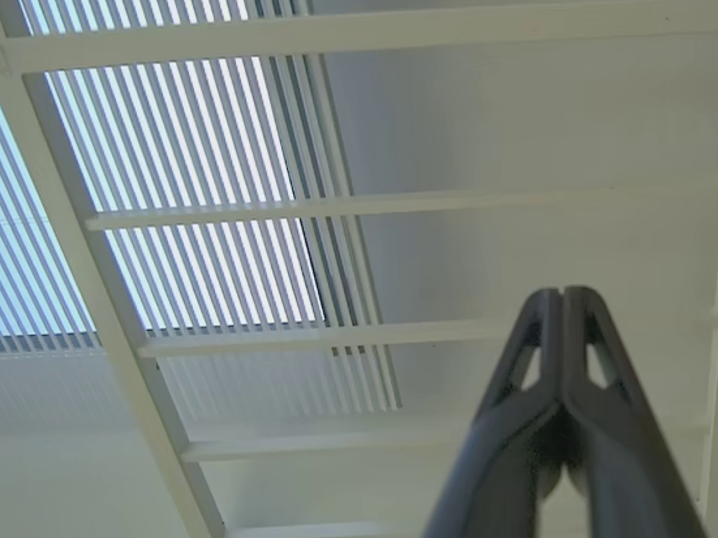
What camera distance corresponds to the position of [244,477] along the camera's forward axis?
122.1cm

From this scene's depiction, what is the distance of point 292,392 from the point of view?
112.4 centimetres

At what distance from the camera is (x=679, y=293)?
944mm

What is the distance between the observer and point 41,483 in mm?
1345

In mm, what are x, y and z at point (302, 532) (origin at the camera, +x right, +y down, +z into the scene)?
(-87, 439, 1131)

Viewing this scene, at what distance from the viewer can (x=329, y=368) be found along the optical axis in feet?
3.552

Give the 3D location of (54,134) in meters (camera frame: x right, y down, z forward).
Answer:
(-0.345, -0.158, 0.856)

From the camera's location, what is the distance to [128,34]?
74.3 centimetres

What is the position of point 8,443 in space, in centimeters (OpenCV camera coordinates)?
(-63.9, 32.8, 140.6)

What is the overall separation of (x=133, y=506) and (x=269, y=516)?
25.5 centimetres

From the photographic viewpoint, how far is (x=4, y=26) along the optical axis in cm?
77.8

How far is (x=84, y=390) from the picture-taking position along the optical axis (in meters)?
1.329

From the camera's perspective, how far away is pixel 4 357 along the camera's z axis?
1319 mm
